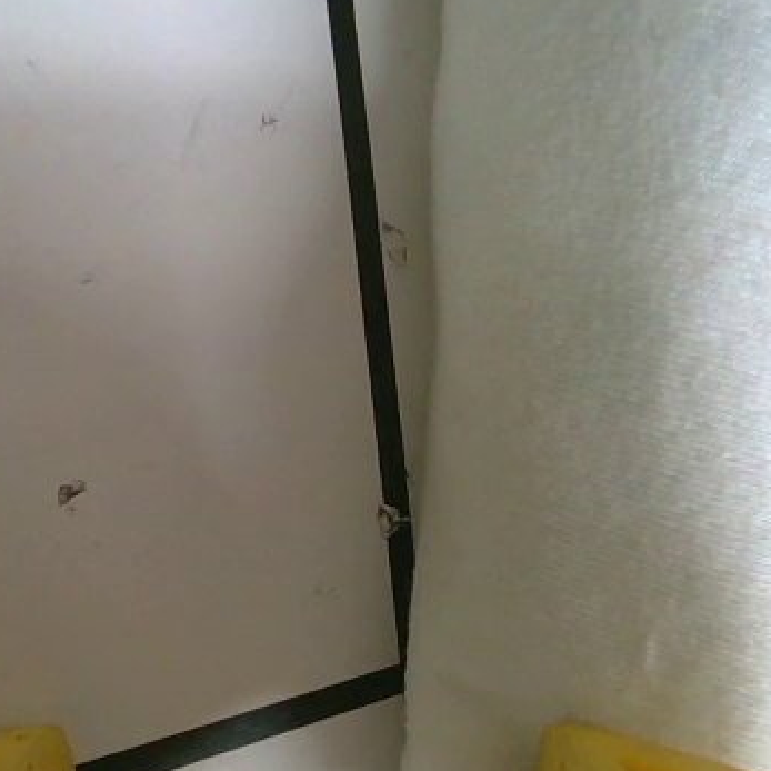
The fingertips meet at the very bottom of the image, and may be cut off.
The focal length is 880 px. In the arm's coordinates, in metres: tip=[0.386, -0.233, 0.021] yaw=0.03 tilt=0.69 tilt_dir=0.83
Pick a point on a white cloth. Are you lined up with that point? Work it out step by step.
White cloth: at (714, 498)
Going straight down, the gripper lands at: (248, 737)
Offset right in the picture: about 0.034 m
Offset up in the picture: about 0.029 m
Picture right, in the arm's axes = (cos(yaw), sin(yaw)) = (cos(0.03), sin(0.03)) = (1.000, 0.030)
Picture up, in the arm's axes = (-sin(yaw), cos(yaw)) = (-0.030, 1.000)
Move = offset right * picture right + offset up * picture up = 0.034 * (1.000, 0.030) + 0.029 * (-0.030, 1.000) = (0.033, 0.030) m
Goal = tip + move = (0.386, -0.233) + (0.033, 0.030) = (0.419, -0.203) m
Length of the move = sqrt(0.033^2 + 0.030^2) = 0.045 m
Lined up (within 0.02 m)? 0.045 >= 0.02, so no
